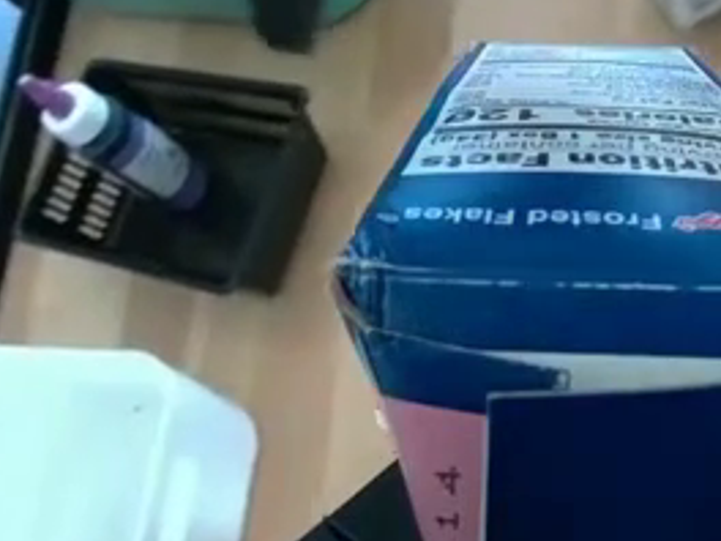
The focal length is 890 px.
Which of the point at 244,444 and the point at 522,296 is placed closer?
the point at 522,296

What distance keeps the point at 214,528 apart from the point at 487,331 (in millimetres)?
389

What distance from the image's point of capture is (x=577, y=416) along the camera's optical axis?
60mm

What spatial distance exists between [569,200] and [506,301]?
0.040 ft

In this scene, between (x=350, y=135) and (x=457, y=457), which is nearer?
(x=457, y=457)

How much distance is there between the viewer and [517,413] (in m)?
0.061

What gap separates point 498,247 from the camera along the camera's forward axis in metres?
0.065

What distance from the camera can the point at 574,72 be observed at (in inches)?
3.93

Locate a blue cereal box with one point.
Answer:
(610, 389)

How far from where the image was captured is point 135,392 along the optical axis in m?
0.503

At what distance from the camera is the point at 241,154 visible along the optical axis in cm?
53.0

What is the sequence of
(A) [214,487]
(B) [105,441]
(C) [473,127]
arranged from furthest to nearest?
1. (B) [105,441]
2. (A) [214,487]
3. (C) [473,127]

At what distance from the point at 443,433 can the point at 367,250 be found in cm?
1.5

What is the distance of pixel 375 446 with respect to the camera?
43.1cm

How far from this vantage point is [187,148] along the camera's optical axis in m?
0.550

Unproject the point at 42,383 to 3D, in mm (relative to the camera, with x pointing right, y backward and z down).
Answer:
(-165, -496, 61)

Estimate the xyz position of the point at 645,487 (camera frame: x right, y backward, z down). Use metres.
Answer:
(0.020, -0.061, 0.016)
